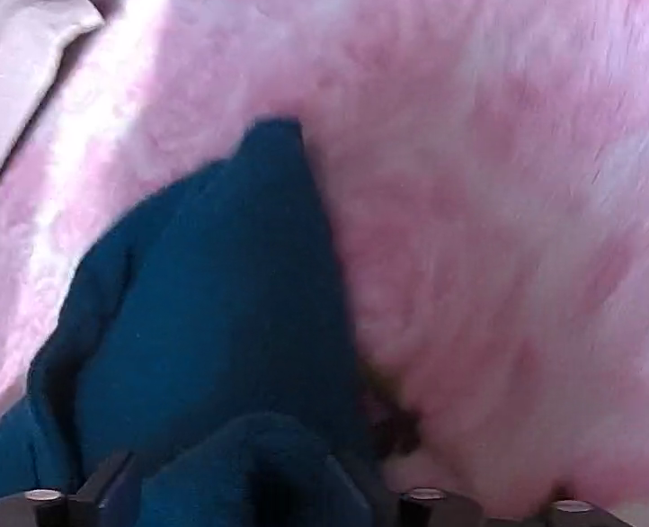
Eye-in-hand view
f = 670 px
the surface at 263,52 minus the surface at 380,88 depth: 104 mm.
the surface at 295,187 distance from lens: 274 mm.
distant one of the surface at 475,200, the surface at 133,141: The surface at 133,141.
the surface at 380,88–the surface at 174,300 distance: 128 mm.
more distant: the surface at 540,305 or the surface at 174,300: The surface at 174,300.
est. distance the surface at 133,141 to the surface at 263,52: 150 mm.
